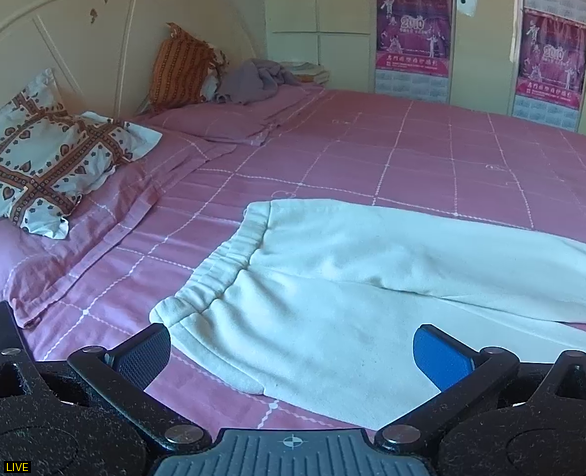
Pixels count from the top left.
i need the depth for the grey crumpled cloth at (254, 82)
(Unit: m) 1.298 meters
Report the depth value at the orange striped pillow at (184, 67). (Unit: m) 1.105 meters
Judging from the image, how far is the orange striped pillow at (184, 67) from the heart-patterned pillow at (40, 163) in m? 0.678 meters
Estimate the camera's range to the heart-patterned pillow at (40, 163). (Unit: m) 0.590 meters
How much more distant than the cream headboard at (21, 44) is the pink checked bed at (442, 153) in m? 0.289 meters
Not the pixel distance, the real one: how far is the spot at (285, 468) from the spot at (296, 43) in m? 2.180 meters
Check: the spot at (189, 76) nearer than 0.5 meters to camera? no
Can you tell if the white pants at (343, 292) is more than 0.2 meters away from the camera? yes
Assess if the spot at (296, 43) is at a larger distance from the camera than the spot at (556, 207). yes
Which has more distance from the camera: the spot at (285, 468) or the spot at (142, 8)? the spot at (142, 8)
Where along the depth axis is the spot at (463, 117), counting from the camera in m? 1.186 meters
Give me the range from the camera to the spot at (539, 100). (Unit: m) 1.580 meters
